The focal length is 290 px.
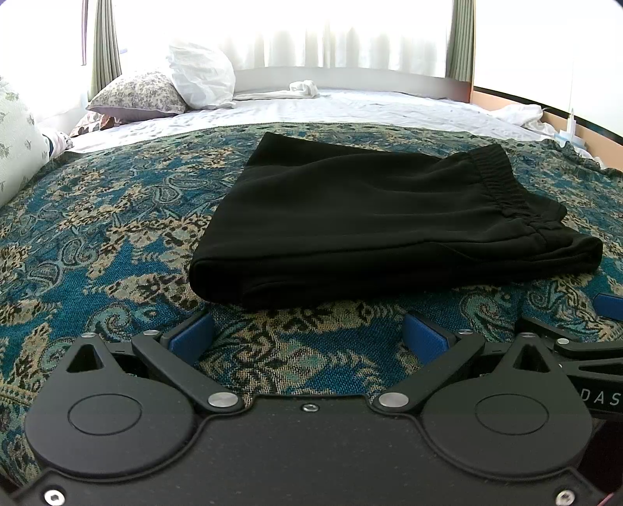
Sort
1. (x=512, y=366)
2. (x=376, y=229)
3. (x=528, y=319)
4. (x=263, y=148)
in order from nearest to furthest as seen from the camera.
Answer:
(x=512, y=366)
(x=528, y=319)
(x=376, y=229)
(x=263, y=148)

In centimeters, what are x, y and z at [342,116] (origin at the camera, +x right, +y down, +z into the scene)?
(8.5, -34.5, 72.0)

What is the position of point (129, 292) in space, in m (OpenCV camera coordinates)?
(-0.119, 0.031, 0.164)

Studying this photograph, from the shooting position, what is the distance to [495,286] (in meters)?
0.172

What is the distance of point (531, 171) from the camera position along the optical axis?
413mm

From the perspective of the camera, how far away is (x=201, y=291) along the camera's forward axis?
0.515 feet

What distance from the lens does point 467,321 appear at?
150 mm

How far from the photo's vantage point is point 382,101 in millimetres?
1103

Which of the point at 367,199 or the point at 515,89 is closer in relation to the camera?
the point at 367,199

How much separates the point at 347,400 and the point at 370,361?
0.077m

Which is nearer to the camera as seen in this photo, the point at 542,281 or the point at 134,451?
the point at 134,451

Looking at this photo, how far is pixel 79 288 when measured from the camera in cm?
16.2

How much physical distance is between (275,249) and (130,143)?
611 mm

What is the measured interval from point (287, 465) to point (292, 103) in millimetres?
1047

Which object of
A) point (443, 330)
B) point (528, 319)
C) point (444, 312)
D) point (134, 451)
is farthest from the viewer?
point (444, 312)

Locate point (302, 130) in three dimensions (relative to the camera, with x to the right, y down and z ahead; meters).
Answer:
(-0.016, -0.227, 0.541)

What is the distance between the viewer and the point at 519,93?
3.397 feet

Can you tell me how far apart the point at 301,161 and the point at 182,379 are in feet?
0.943

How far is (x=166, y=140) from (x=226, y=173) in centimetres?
30.8

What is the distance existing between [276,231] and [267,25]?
1687mm

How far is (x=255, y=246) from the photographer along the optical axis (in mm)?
157

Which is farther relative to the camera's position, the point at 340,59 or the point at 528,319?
the point at 340,59

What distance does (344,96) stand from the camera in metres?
1.179
